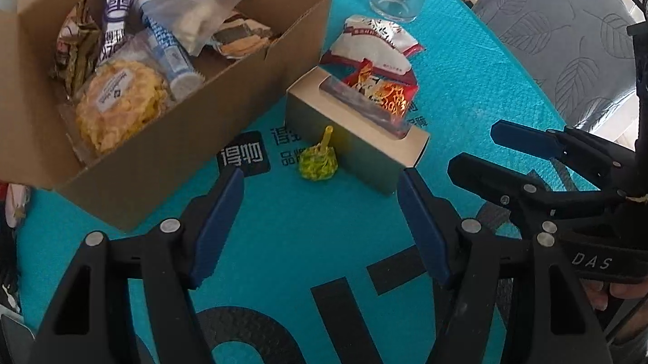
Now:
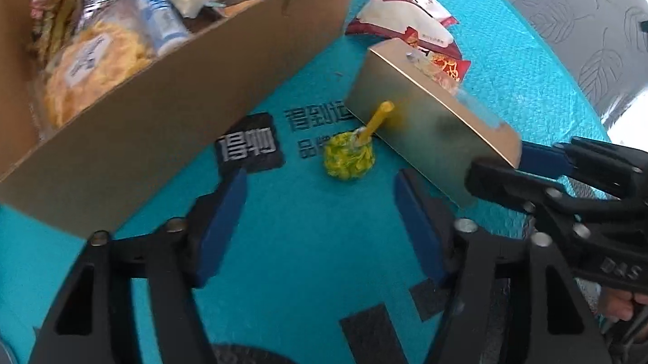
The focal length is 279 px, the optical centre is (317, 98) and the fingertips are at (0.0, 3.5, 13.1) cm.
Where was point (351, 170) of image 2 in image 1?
[318, 174]
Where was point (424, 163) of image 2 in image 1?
[377, 168]
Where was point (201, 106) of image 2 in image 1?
[207, 128]
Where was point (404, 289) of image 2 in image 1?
[363, 267]
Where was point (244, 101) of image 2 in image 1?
[240, 123]
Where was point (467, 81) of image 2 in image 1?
[427, 100]
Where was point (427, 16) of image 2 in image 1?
[389, 48]
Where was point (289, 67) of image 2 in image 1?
[274, 97]
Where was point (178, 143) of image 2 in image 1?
[190, 155]
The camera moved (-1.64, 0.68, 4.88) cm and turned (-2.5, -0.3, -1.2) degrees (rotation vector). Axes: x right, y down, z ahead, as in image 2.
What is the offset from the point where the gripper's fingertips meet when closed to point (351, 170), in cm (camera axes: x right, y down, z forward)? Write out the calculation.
In image 1: (318, 174)
Lens distortion: small
With the camera's turn undone = (318, 174) rotated by (2.5, 0.3, 1.2) degrees = (318, 161)
Disparity in x = 318 - 351 = -33 px
Pixels from centre = 318 - 317 = 1 px
Depth = (focal length * move right - pixels from centre * move ahead) / disparity = (279 * (-1.64) - 1 * 4.88) / (-33) = (-457.56 - 4.88) / (-33) = -462.44 / (-33) = 14.0 cm
Right of the camera ≈ 1.7 cm
Down from the camera ≈ 3.8 cm
Offset = (right, down, depth) - fingertips = (1.7, 3.8, 14.0) - (0.0, 3.5, 13.1) = (1.7, 0.3, 0.9) cm
Between the fingers? maybe
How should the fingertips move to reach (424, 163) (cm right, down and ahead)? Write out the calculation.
In image 1: (377, 168)
Lens distortion: too large to triangulate
Depth ≈ 14.8 cm
Right of the camera ≈ 6.1 cm
Down from the camera ≈ 3.7 cm
Offset = (right, down, depth) - fingertips = (6.1, 3.7, 14.8) - (0.0, 3.5, 13.1) = (6.1, 0.2, 1.7) cm
Between the fingers? no
